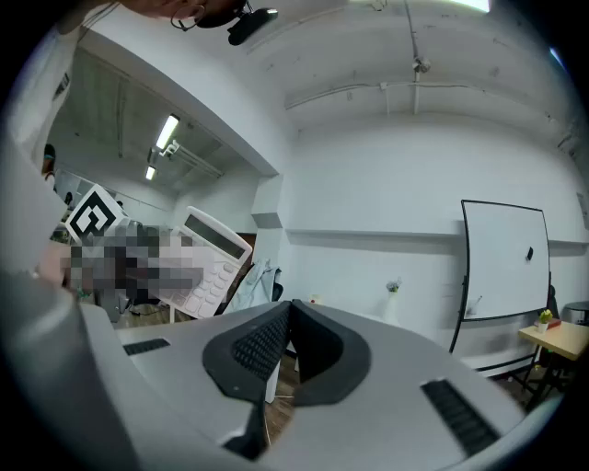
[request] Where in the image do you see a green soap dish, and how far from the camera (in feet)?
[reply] I can't see the green soap dish here.
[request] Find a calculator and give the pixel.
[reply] (214, 258)
